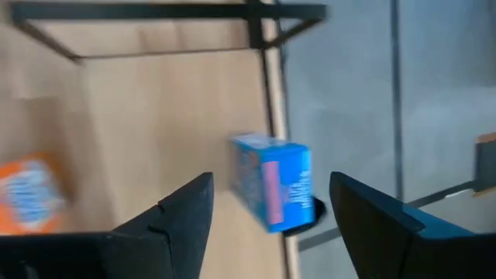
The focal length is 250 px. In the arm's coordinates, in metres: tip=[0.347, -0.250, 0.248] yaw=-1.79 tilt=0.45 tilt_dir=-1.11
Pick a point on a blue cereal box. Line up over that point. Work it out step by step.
Blue cereal box: at (271, 173)
Spot straight below the gripper: (200, 142)
Offset right in the picture ≈ 0.038 m
Offset up in the picture ≈ -0.016 m
Picture right, in the arm's axes = (cos(yaw), sin(yaw)) = (cos(-1.79), sin(-1.79)) = (-0.217, -0.976)
Picture up, in the arm's axes = (-sin(yaw), cos(yaw)) = (0.976, -0.217)
Move = offset right × picture right + offset up × picture up = 0.038 × (-0.217, -0.976) + (-0.016) × (0.976, -0.217) = (-0.024, -0.034) m
Goal = tip + move = (0.347, -0.250) + (-0.024, -0.034) = (0.323, -0.284) m
Distance to move = √((-0.024)² + (-0.034)²) = 0.042 m
Lined up to begin with (within 0.02 m)? 0.042 ≥ 0.02, so no
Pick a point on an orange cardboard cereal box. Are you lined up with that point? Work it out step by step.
Orange cardboard cereal box: at (32, 201)
Spot straight below the gripper: (200, 142)
Offset right in the picture ≈ -0.158 m
Offset up in the picture ≈ -0.048 m
Picture right, in the arm's axes = (cos(yaw), sin(yaw)) = (cos(-1.79), sin(-1.79)) = (-0.217, -0.976)
Picture up, in the arm's axes = (-sin(yaw), cos(yaw)) = (0.976, -0.217)
Move = offset right × picture right + offset up × picture up = -0.158 × (-0.217, -0.976) + (-0.048) × (0.976, -0.217) = (-0.013, 0.165) m
Goal = tip + move = (0.347, -0.250) + (-0.013, 0.165) = (0.334, -0.085) m
Distance to move = √((-0.013)² + 0.165²) = 0.166 m
Lined up (within 0.02 m)? 0.166 ≥ 0.02, so no
